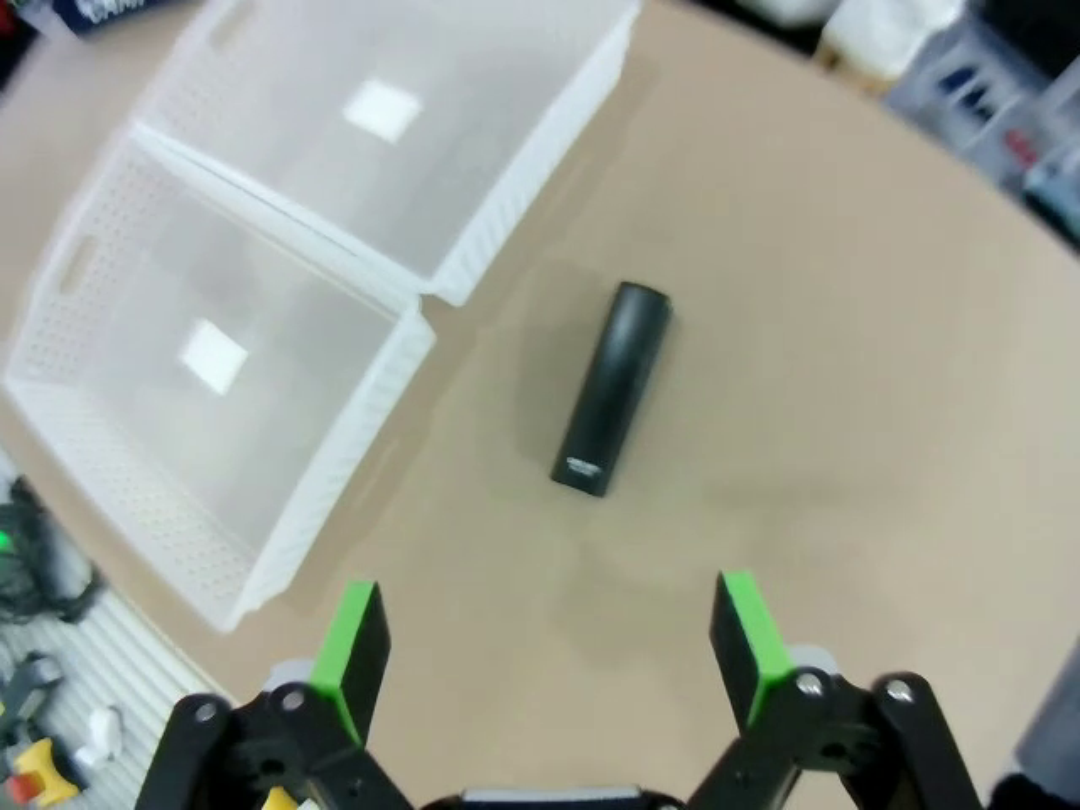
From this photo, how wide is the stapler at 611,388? About 30 millimeters, judging by the image.
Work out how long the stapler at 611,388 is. That's around 110 millimeters.
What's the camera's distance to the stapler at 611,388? 305 millimeters from the camera.
